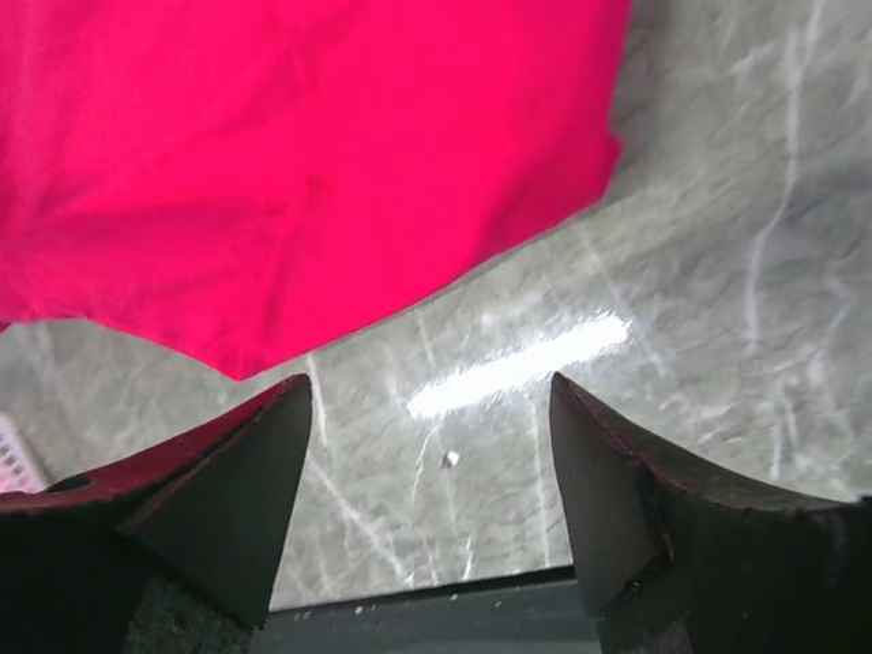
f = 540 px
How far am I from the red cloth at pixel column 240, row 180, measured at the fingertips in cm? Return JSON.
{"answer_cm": 18.7}
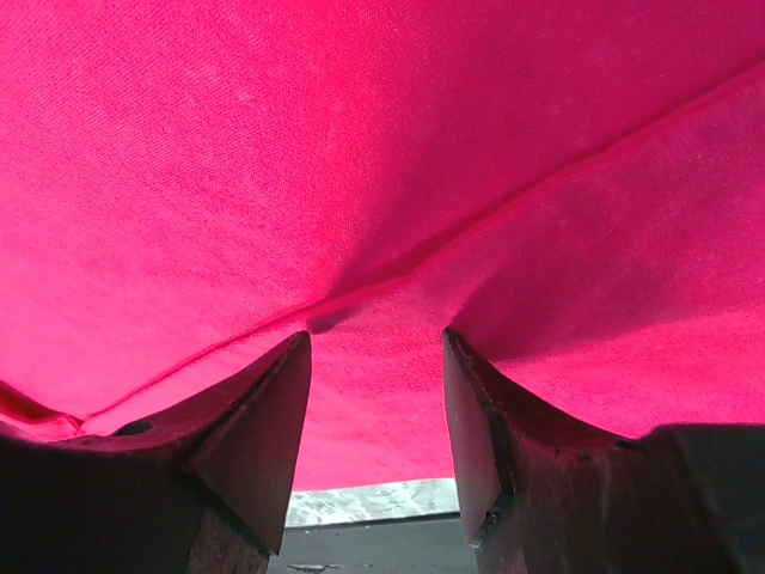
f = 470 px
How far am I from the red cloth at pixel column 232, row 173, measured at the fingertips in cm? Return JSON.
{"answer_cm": 6.6}
